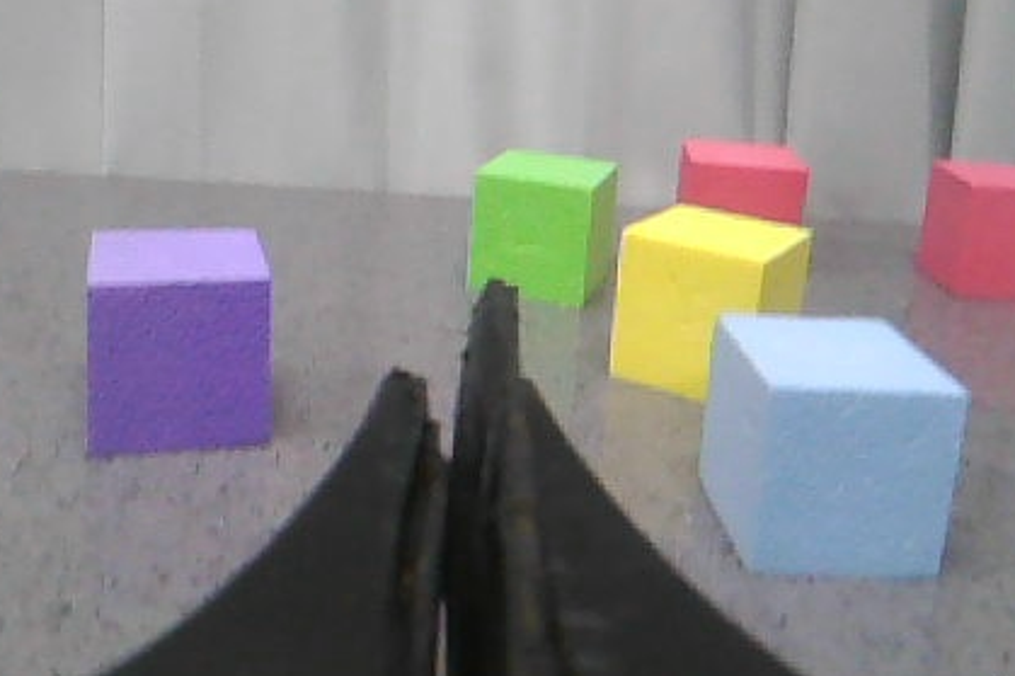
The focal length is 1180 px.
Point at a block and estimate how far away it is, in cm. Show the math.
Location: (832, 456)
Opposite edges: (704, 441), (960, 451)
Apparent span = √((960 - 704)² + (451 - 441)²) = 256 px
Actual span ≈ 8.0 cm
Depth = focal length · actual span / apparent span = 1180 · 8.0 / 256 = 36.9 cm
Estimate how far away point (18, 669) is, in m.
0.290
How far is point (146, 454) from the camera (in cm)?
40.1
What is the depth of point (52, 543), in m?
0.345
